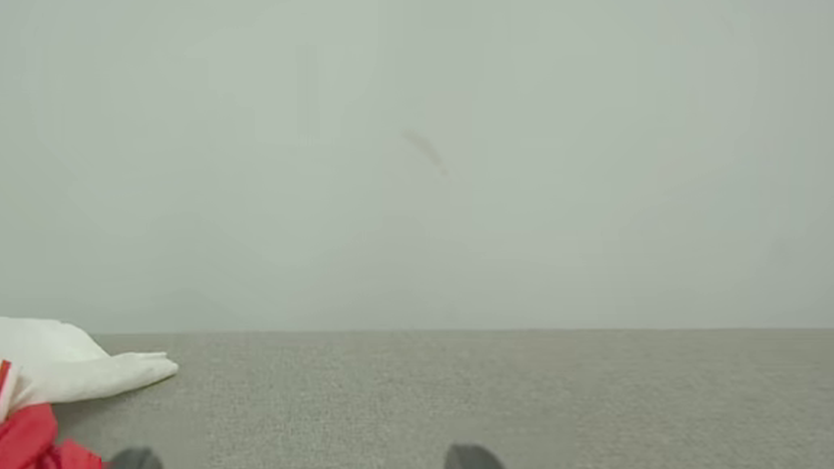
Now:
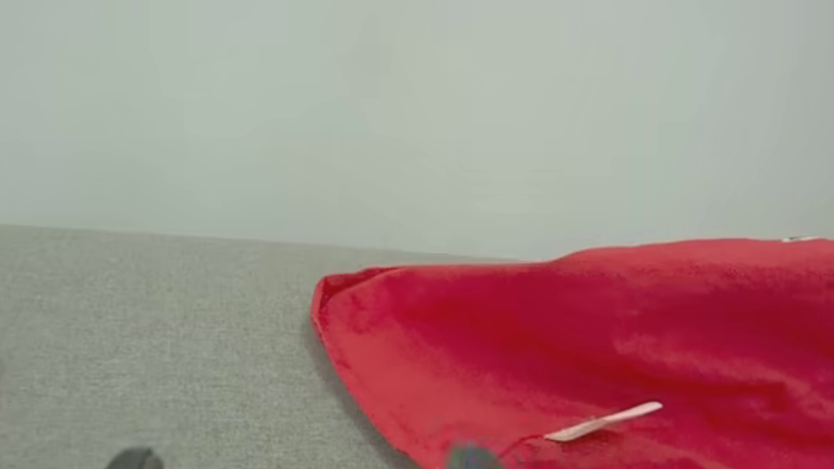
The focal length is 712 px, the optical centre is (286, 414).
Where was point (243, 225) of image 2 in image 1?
[321, 311]
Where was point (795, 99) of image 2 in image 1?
out of view
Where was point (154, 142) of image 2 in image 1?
[234, 243]
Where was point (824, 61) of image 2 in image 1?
out of view
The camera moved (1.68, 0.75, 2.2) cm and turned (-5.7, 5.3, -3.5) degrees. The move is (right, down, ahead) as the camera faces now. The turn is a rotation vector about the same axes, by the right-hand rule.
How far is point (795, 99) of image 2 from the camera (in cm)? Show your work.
Same point in image 1: out of view, so can't triangulate
Estimated depth ≈ 59.5 cm
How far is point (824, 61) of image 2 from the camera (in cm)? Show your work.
Same point in image 1: out of view, so can't triangulate
Estimated depth ≈ 57.9 cm
